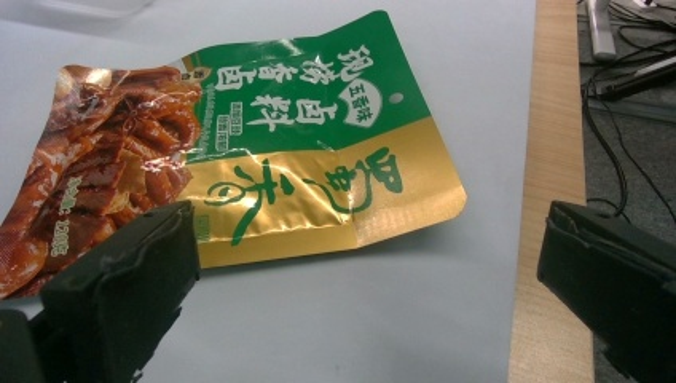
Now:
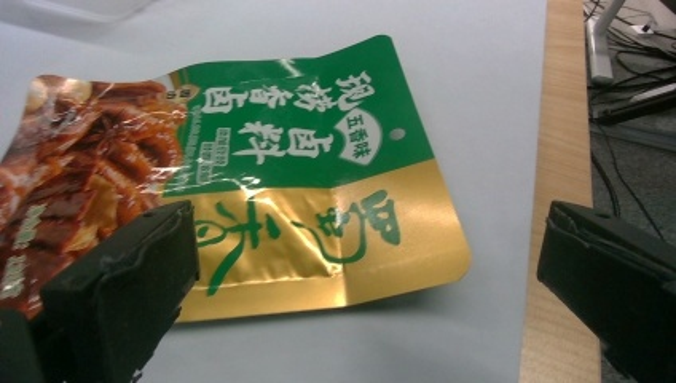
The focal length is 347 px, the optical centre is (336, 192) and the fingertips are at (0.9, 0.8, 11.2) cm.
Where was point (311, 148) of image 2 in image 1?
[318, 116]
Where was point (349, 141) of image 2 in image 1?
[353, 107]
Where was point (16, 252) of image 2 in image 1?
[61, 217]
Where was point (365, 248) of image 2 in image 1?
[371, 198]
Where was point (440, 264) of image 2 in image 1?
[439, 206]
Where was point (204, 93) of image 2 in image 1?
[216, 73]
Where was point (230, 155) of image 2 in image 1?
[244, 125]
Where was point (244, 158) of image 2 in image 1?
[257, 127]
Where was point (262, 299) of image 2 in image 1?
[280, 245]
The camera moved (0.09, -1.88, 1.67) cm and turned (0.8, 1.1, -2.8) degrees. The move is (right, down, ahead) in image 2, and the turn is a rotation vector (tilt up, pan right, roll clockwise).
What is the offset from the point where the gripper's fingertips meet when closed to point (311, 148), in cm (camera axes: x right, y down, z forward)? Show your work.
Match in image 1: (318, 116)
Lens distortion: small
Corrected for the turn = (318, 116) rotated by (-0.8, -1.1, 2.8) degrees = (315, 120)
Parallax in y = 120 − 148 = -28 px
Pixels from centre = 120 − 192 = -72 px
Depth = (focal length × move down − pixels from centre × move ahead) / parallax = (347 × (-1.88) − (-72) × 1.67) / (-28) = (-652.36 − (-120.24)) / (-28) = -532.12 / (-28) = 19.0 cm
Right of the camera = (x − centre x) × depth / focal length = (311 − 336) × 19.0 / 347 = -1.4 cm
Down from the camera = (y − centre y) × depth / focal length = (148 − 192) × 19.0 / 347 = -2.4 cm
From the fingertips = (right, down, depth) − fingertips = (-1.4, -2.4, 19.0) − (0.9, 0.8, 11.2) = (-2.3, -3.2, 7.8) cm
Between the fingers? no
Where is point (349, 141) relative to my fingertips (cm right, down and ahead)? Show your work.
Match in image 1: (353, 107)
Lens distortion: small
Corrected for the turn = (353, 107) rotated by (-0.8, -1.1, 2.8) degrees = (350, 113)
Parallax in y = 113 − 141 = -28 px
Pixels from centre = 113 − 192 = -79 px
Depth = (focal length × move down − pixels from centre × move ahead) / parallax = (347 × (-1.88) − (-79) × 1.67) / (-28) = (-652.36 − (-131.93)) / (-28) = -520.43 / (-28) = 18.6 cm
Right of the camera = (x − centre x) × depth / focal length = (349 − 336) × 18.6 / 347 = 0.7 cm
Down from the camera = (y − centre y) × depth / focal length = (141 − 192) × 18.6 / 347 = -2.7 cm
From the fingertips = (right, down, depth) − fingertips = (0.7, -2.7, 18.6) − (0.9, 0.8, 11.2) = (-0.2, -3.5, 7.4) cm
Between the fingers? no
